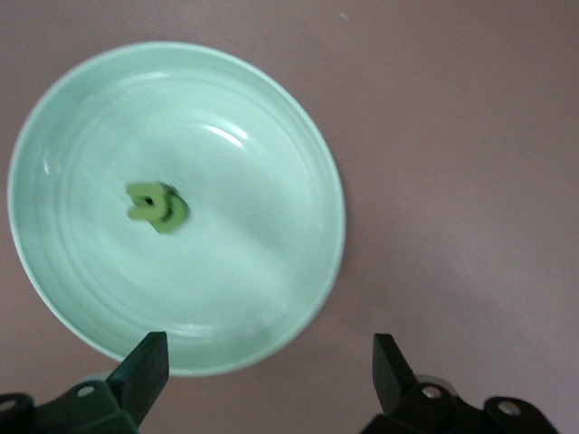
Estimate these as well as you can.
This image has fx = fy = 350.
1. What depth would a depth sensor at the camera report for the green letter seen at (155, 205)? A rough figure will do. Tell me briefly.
8 inches.
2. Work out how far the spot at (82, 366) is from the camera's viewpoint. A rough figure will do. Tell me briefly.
I'd estimate 10 inches.
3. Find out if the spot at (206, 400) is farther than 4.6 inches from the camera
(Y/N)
Y
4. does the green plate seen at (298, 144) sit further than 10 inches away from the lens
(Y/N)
N
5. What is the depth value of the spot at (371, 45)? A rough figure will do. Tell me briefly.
I'd estimate 8 inches.
